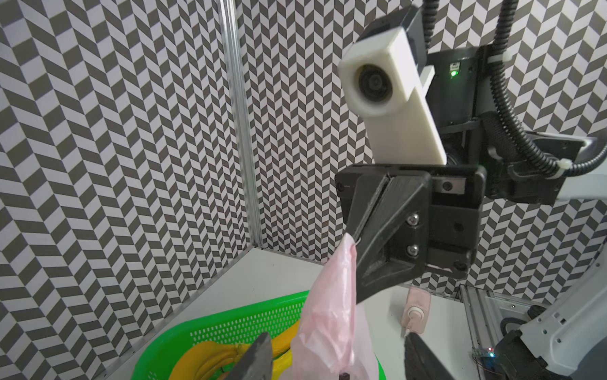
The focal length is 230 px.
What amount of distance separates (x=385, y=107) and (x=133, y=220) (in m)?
0.565

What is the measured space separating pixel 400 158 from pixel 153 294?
636 millimetres

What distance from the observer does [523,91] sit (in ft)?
1.444

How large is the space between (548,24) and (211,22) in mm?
718

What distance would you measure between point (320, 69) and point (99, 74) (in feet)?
1.402

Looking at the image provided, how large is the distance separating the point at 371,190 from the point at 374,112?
4.4 centimetres

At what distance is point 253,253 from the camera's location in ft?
2.569

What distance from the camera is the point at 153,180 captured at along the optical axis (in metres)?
0.546

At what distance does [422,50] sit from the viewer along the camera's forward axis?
0.424ft

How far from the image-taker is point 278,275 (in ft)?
2.241

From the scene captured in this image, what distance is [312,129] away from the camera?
0.662m

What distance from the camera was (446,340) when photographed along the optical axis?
0.468 metres

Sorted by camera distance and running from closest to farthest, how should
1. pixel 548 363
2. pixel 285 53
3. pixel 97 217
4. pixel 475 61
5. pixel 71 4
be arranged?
pixel 475 61 < pixel 548 363 < pixel 71 4 < pixel 97 217 < pixel 285 53

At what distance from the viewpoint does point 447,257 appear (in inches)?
5.36

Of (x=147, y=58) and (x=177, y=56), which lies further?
(x=177, y=56)

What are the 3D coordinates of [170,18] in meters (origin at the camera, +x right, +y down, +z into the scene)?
(-0.265, -0.323, 0.544)

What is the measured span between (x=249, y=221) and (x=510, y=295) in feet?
2.759

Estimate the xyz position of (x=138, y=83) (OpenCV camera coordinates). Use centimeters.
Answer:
(-30.9, -18.6, 50.3)

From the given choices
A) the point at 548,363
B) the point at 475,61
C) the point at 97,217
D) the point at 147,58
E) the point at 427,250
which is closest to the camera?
the point at 427,250

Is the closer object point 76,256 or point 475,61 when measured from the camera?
point 475,61

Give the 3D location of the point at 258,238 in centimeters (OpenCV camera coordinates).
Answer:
(-15.9, 17.6, 86.8)

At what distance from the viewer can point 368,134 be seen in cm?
15.8

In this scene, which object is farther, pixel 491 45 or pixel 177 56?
pixel 177 56
